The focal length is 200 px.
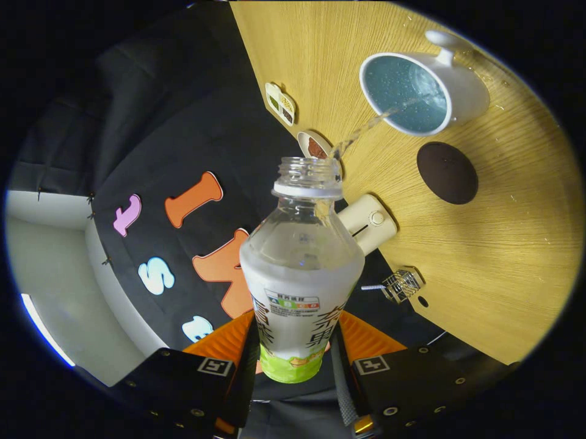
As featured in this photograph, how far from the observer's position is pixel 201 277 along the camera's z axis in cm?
73.3

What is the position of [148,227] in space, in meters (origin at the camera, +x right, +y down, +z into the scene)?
(-0.685, 0.033, 0.771)

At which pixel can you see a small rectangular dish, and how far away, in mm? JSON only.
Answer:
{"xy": [281, 104], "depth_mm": 476}

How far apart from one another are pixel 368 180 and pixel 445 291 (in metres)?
0.33

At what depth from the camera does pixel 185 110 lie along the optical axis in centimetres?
76.6

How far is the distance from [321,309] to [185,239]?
2.673 feet

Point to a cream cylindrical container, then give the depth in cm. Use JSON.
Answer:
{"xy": [368, 221], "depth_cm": 38.0}

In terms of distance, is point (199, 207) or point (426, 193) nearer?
point (426, 193)

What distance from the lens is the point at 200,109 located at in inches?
30.00

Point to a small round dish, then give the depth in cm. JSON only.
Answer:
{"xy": [314, 146], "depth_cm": 48.0}

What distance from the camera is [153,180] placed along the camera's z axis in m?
0.78

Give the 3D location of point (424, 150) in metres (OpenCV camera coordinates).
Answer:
(0.165, -0.102, 0.198)

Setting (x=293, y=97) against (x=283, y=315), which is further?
(x=293, y=97)

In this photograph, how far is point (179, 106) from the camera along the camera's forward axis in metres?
0.73

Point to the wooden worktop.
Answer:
(509,256)

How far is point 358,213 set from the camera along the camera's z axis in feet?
1.29

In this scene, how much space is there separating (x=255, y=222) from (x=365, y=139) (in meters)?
0.53

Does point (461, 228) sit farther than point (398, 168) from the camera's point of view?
No

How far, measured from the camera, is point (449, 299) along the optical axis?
0.31 meters

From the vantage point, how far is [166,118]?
0.75 m

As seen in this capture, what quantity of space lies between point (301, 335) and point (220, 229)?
706 mm
